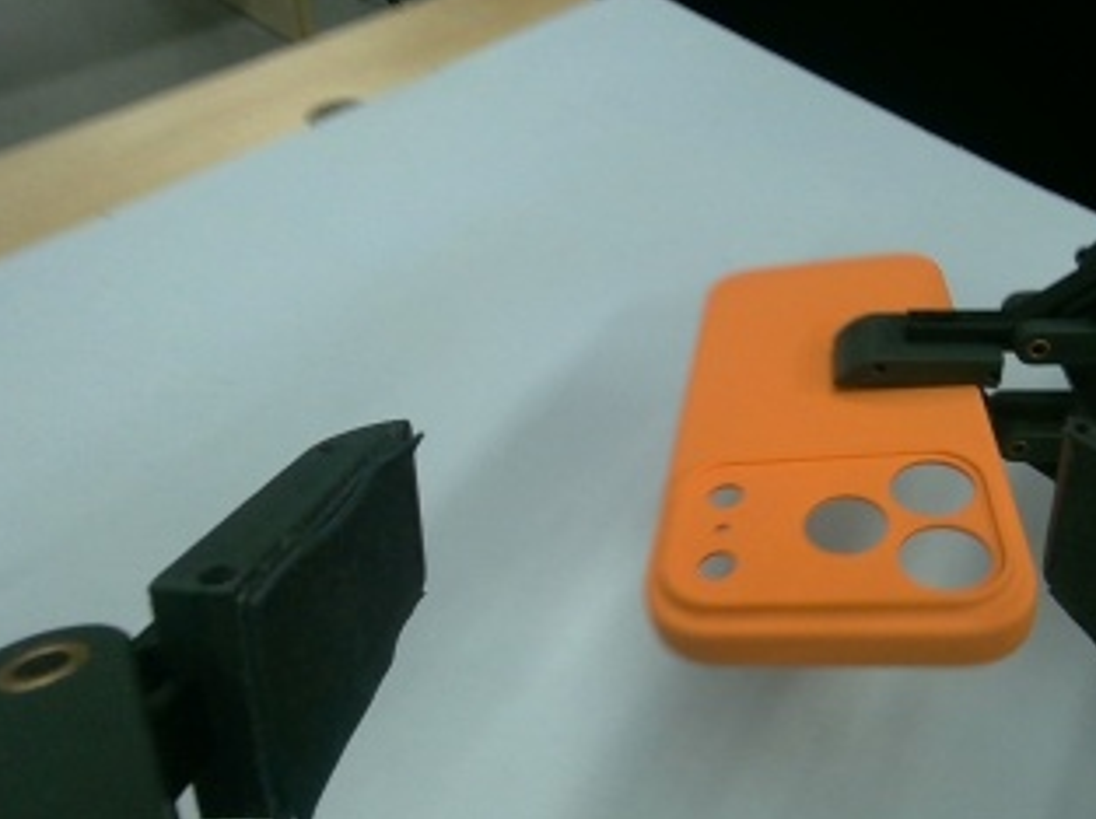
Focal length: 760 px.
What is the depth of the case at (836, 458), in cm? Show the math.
Real size ≈ 7.2 cm
Endpoints: (674, 458), (999, 458)
Size in pixels = 999 − 674 = 325 px
Distance = focal length × real size ÷ size in pixels = 760 × 7.2 ÷ 325 = 16.8 cm
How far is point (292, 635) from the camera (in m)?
0.066
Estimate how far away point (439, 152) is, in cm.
40.5
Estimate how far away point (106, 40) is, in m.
1.463
